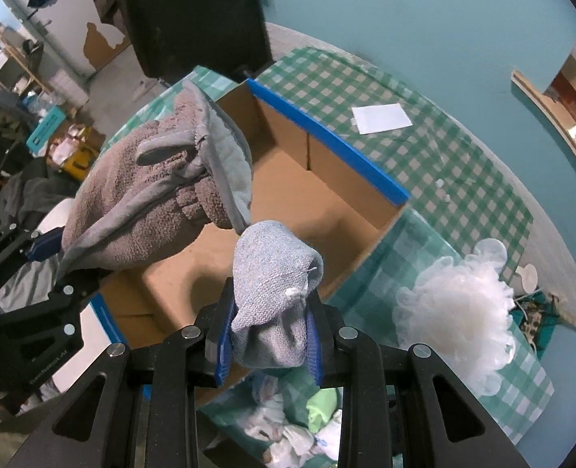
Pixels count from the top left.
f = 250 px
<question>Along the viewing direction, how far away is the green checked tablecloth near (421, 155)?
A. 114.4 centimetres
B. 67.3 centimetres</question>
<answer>B. 67.3 centimetres</answer>
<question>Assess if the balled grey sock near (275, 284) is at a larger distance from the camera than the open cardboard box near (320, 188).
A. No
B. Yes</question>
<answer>A. No</answer>
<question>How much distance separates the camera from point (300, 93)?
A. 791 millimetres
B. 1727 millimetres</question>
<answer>A. 791 millimetres</answer>
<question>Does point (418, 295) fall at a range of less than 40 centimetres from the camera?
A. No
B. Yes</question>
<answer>B. Yes</answer>
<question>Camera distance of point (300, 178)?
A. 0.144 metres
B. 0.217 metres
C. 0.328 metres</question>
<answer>C. 0.328 metres</answer>
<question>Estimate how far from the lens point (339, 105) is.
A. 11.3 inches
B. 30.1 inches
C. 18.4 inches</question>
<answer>B. 30.1 inches</answer>
